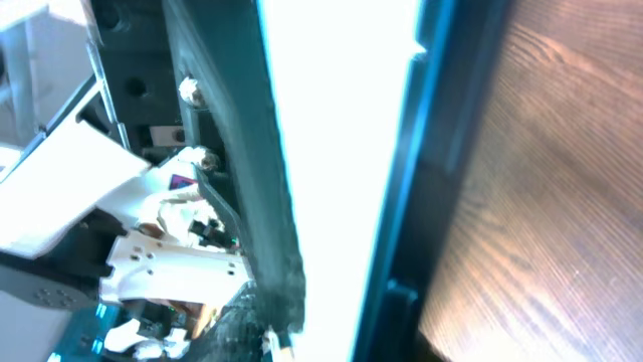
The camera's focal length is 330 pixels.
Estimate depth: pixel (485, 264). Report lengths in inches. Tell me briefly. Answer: From the lens, pixel (485, 264) is about 13.7 in away.
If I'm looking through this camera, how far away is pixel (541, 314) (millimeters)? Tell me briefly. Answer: The z-distance from the camera to pixel (541, 314) is 283 mm.
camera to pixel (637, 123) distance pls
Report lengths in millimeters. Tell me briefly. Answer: The distance between the lens and pixel (637, 123) is 254 mm.
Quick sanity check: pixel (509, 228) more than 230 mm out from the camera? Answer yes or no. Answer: yes
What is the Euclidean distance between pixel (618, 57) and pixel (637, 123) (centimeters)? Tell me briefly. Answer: Pixel (618, 57) and pixel (637, 123) sit about 6.6 cm from each other.
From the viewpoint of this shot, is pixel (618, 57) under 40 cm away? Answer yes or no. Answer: yes
